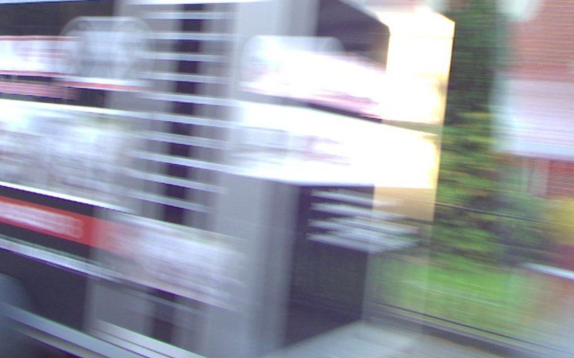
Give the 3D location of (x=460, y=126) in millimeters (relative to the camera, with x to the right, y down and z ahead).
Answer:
(2579, -749, 9433)

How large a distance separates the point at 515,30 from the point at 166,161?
9.70m

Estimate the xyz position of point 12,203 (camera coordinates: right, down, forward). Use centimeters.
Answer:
(-146, 13, 348)

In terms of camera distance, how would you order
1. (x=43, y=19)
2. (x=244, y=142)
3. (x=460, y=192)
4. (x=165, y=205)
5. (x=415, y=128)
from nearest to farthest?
(x=244, y=142)
(x=165, y=205)
(x=43, y=19)
(x=415, y=128)
(x=460, y=192)

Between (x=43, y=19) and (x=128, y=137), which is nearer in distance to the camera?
(x=128, y=137)

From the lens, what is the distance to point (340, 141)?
311 cm

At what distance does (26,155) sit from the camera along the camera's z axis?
11.3ft

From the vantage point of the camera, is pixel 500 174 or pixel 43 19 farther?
pixel 500 174

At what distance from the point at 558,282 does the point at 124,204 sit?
711 centimetres

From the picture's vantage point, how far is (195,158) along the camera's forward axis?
2.77m

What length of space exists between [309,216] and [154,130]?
0.80 metres

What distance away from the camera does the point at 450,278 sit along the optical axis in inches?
293

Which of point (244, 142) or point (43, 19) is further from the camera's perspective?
point (43, 19)

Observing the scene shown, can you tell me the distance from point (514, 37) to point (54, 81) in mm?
9423

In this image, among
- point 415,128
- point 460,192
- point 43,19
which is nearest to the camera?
point 43,19

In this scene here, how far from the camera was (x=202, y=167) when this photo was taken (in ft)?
8.98

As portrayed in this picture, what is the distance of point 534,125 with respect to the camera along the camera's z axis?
428 inches

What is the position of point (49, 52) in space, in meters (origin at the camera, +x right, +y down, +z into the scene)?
(-1.23, -0.64, 3.34)

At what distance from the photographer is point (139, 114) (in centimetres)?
295

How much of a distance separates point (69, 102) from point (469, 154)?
25.0 feet

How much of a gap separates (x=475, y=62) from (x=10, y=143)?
7311 mm

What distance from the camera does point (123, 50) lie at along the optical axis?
9.89 feet

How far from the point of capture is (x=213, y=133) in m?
2.73
